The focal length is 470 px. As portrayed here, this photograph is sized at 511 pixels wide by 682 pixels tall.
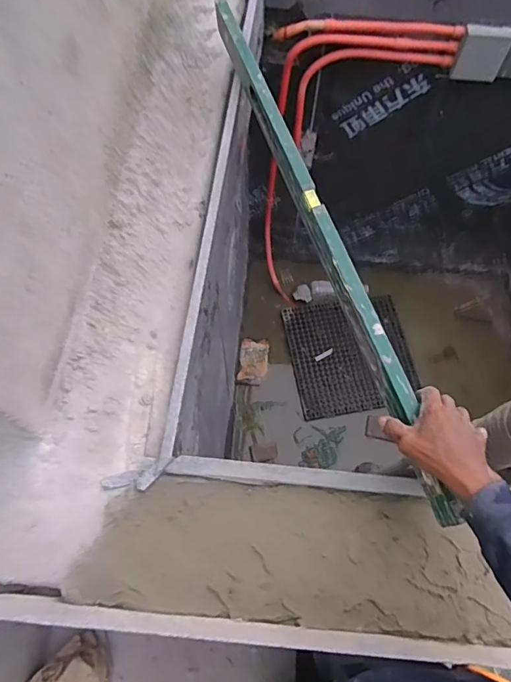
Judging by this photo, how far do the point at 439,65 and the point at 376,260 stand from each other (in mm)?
870

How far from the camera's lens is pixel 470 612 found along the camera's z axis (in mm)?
569

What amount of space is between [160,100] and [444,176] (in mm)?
1082

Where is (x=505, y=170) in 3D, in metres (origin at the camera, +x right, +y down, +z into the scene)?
(0.839, -0.569, 1.585)

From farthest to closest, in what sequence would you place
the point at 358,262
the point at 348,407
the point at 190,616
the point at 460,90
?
1. the point at 358,262
2. the point at 348,407
3. the point at 460,90
4. the point at 190,616

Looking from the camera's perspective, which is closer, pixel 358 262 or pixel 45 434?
pixel 45 434

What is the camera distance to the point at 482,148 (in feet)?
5.000

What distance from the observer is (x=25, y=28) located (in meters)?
0.556

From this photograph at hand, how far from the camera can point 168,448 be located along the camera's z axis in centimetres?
62.2

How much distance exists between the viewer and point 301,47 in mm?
1307

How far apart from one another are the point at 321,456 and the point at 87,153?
1.342 m

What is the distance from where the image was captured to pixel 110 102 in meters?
0.817

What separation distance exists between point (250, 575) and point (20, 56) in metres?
0.669

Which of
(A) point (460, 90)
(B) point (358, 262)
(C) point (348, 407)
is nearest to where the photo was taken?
(A) point (460, 90)

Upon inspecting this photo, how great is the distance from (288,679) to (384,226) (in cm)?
160.0

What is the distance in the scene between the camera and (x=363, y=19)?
1227 mm

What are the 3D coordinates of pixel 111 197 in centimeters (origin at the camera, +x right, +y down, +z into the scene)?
(-25.5, -25.3, 86.0)

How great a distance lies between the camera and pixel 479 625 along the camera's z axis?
56.1 cm

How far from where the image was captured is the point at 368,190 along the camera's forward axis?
1774 millimetres

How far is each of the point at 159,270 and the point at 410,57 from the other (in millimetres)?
978

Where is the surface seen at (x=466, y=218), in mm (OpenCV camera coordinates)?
(807, -467, 1803)

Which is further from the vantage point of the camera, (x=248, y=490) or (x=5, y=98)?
(x=248, y=490)

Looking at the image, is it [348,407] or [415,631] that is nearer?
[415,631]
